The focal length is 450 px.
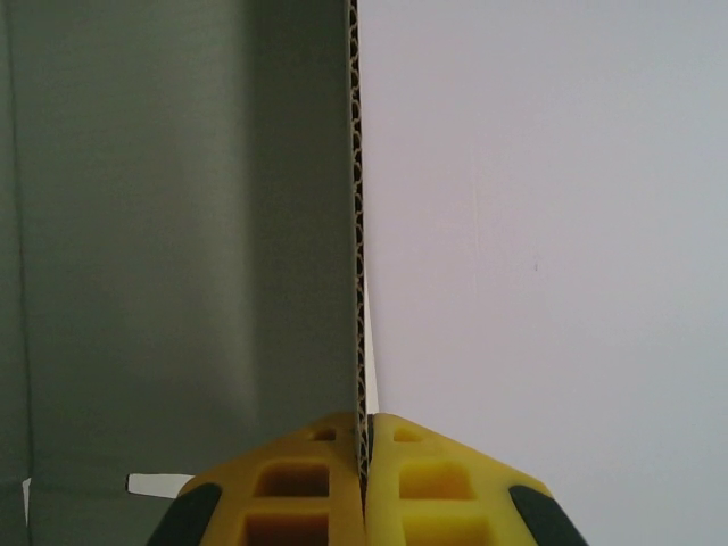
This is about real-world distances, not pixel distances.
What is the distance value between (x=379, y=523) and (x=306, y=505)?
0.010 meters

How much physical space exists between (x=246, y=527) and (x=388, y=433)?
3.0cm

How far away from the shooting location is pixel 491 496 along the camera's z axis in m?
0.061

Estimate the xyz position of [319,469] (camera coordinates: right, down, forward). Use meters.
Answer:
(-0.008, 0.032, 0.071)

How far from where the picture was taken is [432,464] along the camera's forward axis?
7.2 cm

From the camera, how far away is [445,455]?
0.073 metres

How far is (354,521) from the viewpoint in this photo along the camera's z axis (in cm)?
5.6

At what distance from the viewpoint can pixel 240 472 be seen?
0.068 metres

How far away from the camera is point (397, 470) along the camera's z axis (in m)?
0.069

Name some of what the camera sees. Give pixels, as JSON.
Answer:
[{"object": "paper box", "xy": [183, 226]}]

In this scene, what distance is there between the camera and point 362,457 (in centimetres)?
7.1

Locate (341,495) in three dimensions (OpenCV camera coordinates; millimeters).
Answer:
(-3, 31, 62)

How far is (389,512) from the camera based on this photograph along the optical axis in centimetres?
5.8

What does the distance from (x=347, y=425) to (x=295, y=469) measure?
0.015m
